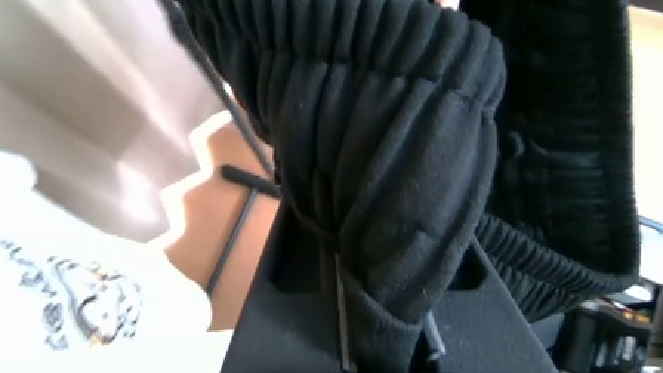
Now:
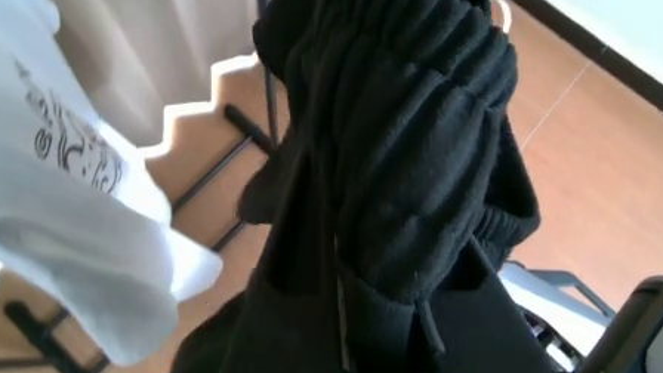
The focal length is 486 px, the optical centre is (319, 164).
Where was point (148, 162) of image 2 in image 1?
[168, 251]
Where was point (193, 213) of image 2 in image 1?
[228, 281]
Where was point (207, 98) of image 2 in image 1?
[198, 167]
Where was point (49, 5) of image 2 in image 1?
[18, 160]
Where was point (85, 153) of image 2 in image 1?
[100, 297]
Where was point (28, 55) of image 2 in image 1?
[10, 227]
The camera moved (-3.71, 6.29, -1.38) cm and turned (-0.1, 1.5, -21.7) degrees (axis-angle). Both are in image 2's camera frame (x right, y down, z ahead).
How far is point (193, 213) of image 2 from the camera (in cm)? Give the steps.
Match in image 1: (228, 281)
Lens distortion: small
Without the rotation = (228, 281) rotated by (0.1, -1.5, 21.7) degrees = (178, 236)
Parallax in y = 236 - 213 = 23 px
Pixels from centre = 236 - 164 = 72 px
Depth = (focal length × move down - pixels from centre × move ahead) / parallax = (486 × 6.29 - 72 × (-1.38)) / 23 = (3056.94 - (-99.36)) / 23 = 3156.3 / 23 = 137.2 cm
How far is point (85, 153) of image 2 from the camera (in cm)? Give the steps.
Match in image 1: (100, 297)
Lens distortion: small
Without the rotation = (100, 297) rotated by (0.1, -1.5, 21.7) degrees = (51, 204)
Parallax in y = 204 - 153 = 51 px
Pixels from centre = 204 - 164 = 40 px
Depth = (focal length × move down - pixels from centre × move ahead) / parallax = (486 × 6.29 - 40 × (-1.38)) / 51 = (3056.94 - (-55.2)) / 51 = 3112.14 / 51 = 61.0 cm
